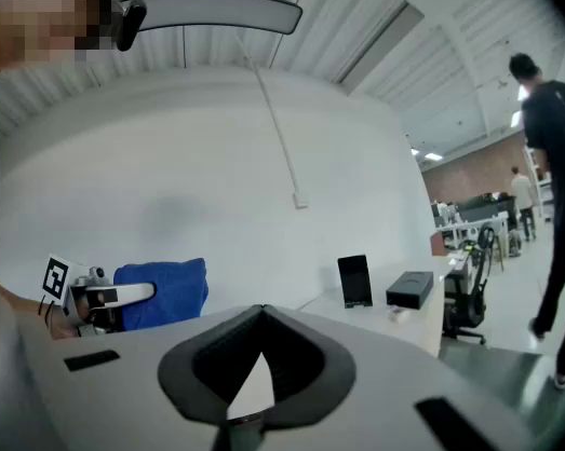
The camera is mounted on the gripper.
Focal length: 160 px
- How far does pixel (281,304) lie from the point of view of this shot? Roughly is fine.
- 83 cm from the camera.
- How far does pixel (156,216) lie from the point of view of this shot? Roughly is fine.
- 66 cm from the camera.
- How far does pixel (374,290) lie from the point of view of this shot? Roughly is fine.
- 79 cm from the camera.
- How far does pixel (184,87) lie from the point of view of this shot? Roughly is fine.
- 80 cm from the camera.
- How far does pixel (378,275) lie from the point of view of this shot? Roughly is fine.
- 97 cm from the camera.
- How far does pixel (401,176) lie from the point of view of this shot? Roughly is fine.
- 152 cm from the camera.
